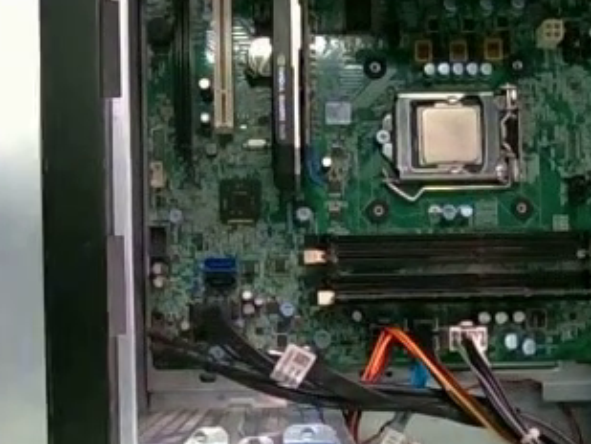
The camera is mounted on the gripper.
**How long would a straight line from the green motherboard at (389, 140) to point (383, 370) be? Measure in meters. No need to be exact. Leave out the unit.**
0.12

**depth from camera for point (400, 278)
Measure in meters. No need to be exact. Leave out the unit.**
0.38

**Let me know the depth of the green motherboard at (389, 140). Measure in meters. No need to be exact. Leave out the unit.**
0.40

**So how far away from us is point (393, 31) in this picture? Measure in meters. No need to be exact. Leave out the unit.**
0.41

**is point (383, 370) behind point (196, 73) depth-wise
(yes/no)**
No

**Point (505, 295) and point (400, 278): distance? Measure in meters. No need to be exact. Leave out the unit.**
0.06

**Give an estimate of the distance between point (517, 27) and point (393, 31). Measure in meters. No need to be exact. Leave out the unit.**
0.07

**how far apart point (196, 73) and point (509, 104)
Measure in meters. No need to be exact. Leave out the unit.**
0.16

